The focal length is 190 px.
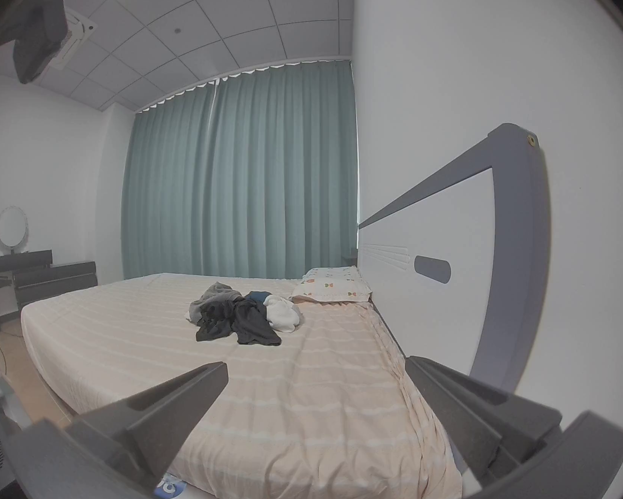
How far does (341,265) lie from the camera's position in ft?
6.534

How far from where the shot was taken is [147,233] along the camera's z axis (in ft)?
7.114

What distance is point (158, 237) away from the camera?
2146mm

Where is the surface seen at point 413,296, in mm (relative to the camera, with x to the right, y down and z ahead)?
(245, 111, 428)

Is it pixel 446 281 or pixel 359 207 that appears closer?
pixel 446 281

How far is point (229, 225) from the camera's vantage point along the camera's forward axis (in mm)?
2025

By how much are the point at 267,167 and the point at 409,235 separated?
6.013 ft

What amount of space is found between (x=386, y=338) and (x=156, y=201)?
292.1 cm

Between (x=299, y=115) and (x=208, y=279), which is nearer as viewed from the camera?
(x=208, y=279)

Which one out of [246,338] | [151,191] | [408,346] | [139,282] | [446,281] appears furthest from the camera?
[151,191]

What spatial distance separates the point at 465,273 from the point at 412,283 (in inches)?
8.30

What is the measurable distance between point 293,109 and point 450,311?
2355 millimetres

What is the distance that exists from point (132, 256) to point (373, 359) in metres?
3.286

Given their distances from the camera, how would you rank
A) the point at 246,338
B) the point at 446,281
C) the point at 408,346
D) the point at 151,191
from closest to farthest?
the point at 446,281 → the point at 408,346 → the point at 246,338 → the point at 151,191

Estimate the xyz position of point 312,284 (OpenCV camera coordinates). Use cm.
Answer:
(0.6, 18.7, 103.9)

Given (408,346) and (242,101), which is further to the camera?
(242,101)

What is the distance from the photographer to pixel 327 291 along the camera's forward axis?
0.989 meters

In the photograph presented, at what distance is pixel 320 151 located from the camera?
190.4 centimetres

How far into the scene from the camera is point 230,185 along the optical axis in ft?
6.577

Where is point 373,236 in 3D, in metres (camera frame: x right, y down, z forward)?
(0.306, -0.064, 0.939)

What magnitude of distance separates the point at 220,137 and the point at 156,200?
1182 mm

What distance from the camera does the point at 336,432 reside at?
0.798 feet

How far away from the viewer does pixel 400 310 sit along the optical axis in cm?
50.9
